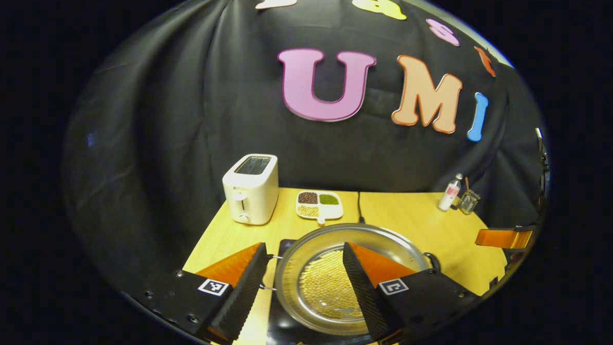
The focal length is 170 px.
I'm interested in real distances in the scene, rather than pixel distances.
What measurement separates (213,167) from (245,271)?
25.52 inches

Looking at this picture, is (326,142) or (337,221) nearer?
(337,221)

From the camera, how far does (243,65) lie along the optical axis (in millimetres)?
425

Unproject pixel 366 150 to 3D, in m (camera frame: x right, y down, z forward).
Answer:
(0.214, -0.090, 0.556)

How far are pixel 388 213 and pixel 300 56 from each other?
67.4cm

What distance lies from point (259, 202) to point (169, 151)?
42.5 centimetres

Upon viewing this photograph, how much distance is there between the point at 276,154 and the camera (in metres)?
0.586

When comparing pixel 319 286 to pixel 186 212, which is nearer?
pixel 319 286

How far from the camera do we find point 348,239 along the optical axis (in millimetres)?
296

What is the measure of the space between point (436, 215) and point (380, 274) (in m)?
0.631

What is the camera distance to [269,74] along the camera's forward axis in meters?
0.446

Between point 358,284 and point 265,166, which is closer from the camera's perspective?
point 358,284

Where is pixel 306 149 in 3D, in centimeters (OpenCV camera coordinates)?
(0.1, -9.0, 57.1)

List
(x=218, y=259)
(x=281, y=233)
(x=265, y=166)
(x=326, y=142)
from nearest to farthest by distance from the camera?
(x=218, y=259) → (x=281, y=233) → (x=265, y=166) → (x=326, y=142)

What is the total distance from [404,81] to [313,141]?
413 millimetres

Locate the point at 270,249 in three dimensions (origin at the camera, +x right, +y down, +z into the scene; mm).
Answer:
(-91, 216, 365)

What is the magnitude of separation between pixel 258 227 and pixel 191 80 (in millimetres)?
624

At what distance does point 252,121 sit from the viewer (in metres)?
0.530

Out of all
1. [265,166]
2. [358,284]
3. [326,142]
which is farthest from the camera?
[326,142]

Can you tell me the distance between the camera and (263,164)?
486mm

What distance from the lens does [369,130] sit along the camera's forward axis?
1.703ft

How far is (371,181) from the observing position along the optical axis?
2.026 ft

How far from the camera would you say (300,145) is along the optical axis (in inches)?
22.25
